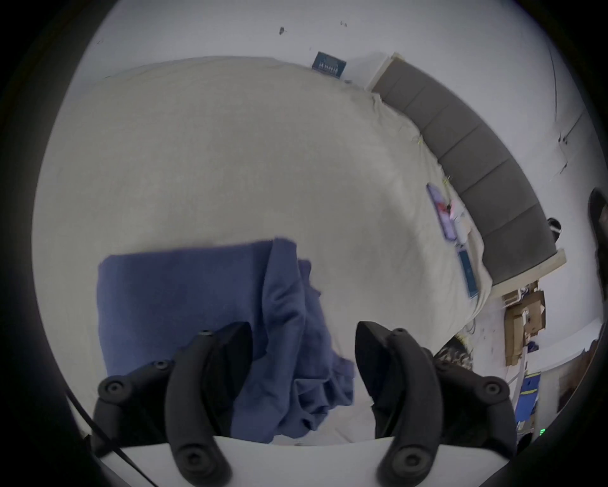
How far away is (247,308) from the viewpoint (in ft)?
0.521

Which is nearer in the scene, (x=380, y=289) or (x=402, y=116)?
(x=380, y=289)

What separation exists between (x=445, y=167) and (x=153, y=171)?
2.623ft

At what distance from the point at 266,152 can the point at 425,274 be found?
33.8 centimetres

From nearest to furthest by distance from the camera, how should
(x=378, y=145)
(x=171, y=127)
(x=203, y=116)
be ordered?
1. (x=171, y=127)
2. (x=203, y=116)
3. (x=378, y=145)

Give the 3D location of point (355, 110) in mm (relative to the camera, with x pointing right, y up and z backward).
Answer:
(160, 419, -445)

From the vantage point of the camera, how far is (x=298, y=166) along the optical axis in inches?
9.81

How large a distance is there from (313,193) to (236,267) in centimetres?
14.2

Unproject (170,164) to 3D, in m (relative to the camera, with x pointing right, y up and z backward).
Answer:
(-0.173, 0.103, -0.173)

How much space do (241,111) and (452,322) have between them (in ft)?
1.971

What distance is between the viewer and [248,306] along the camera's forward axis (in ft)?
0.525

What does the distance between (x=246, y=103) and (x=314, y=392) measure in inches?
18.47

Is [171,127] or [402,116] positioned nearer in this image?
[171,127]

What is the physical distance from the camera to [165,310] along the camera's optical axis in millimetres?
125

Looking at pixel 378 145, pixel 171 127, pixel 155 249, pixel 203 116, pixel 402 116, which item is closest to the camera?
pixel 155 249

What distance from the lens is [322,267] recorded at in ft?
0.678

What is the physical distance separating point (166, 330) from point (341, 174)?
31.4 centimetres

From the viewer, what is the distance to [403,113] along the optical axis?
0.596 meters

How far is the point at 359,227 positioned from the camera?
25.1cm

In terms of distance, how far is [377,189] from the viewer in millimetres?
305

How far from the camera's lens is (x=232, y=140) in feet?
0.731

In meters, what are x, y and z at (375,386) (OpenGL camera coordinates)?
(0.039, -0.078, -0.073)

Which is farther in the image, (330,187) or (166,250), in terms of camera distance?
(330,187)
